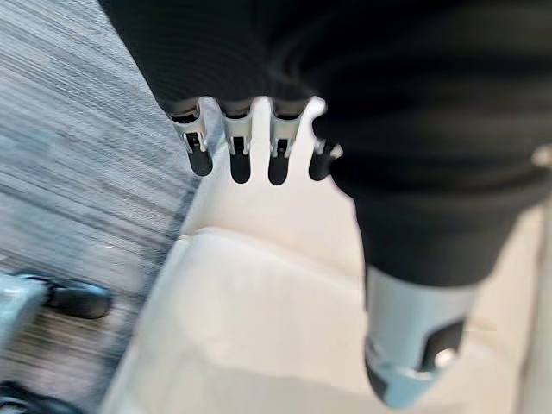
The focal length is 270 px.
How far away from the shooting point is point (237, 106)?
123 millimetres

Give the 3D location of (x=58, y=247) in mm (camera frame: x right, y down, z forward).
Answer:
(-446, 49, 540)

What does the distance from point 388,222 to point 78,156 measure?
68.3cm

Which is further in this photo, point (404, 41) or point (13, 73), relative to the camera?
point (13, 73)

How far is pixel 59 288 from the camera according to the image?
516mm

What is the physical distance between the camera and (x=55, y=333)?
533 mm

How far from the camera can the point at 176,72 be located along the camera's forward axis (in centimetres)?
8.3

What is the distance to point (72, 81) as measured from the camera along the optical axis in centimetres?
56.4

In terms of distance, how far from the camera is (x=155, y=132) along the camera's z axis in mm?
615

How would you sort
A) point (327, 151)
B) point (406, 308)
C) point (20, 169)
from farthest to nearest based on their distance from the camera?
point (20, 169)
point (327, 151)
point (406, 308)

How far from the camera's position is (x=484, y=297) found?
0.406 m

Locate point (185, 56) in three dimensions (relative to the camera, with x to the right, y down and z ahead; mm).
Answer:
(-27, -46, 75)

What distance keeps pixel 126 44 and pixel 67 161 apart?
62.1 centimetres

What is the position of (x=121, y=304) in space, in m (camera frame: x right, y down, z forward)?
(-0.344, 0.174, 0.580)

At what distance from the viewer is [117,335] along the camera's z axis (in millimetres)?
578

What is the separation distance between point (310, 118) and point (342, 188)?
0.284 meters

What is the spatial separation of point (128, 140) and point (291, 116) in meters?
0.598

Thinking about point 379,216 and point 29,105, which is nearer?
point 379,216

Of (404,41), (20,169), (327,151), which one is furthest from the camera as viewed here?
(20,169)

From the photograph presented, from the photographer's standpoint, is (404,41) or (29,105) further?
(29,105)

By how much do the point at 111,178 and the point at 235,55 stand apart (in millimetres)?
620

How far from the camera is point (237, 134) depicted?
0.167 metres

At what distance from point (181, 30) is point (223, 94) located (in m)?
0.024
